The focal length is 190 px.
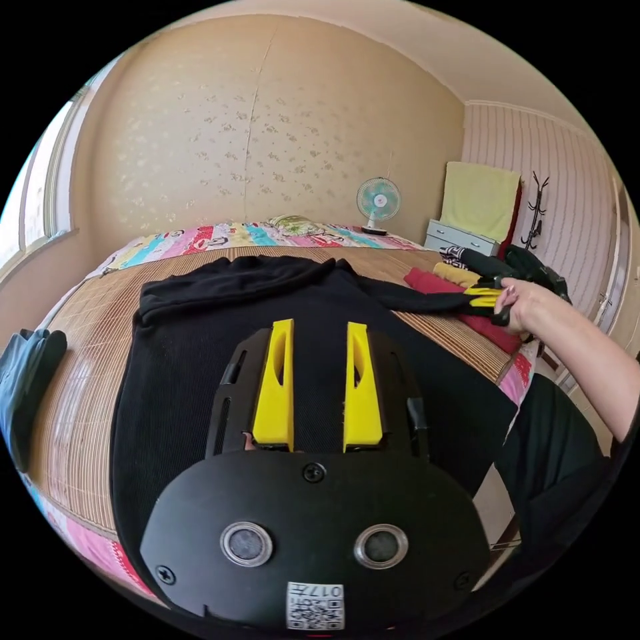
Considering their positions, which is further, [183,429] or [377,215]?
[377,215]

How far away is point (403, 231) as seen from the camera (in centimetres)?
181.3

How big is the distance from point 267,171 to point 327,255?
102.6 cm

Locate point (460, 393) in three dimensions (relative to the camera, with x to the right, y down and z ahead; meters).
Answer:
(0.187, 0.091, 0.206)

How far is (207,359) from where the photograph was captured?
8.33 inches

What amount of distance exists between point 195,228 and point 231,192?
36.7 cm

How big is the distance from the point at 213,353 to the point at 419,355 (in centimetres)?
28.9

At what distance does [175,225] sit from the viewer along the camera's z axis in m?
1.015

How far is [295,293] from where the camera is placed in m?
0.366

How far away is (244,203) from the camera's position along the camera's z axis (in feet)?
3.780

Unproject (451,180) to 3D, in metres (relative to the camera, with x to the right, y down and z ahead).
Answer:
(1.494, -1.691, 1.463)

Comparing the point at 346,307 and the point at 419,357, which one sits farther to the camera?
the point at 346,307

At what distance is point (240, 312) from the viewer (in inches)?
11.82

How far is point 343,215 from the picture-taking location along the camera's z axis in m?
1.498

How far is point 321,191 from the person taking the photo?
130.7cm

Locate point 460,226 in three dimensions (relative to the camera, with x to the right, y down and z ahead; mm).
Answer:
(1542, -1120, 1594)

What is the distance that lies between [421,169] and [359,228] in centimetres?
108.2

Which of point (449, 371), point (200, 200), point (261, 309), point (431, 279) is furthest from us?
point (200, 200)

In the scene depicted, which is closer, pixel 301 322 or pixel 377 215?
pixel 301 322

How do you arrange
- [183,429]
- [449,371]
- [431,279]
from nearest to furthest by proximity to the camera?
[183,429] < [449,371] < [431,279]

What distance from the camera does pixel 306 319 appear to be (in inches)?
12.06

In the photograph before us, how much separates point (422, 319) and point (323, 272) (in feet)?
0.802

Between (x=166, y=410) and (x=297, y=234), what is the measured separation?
1109mm
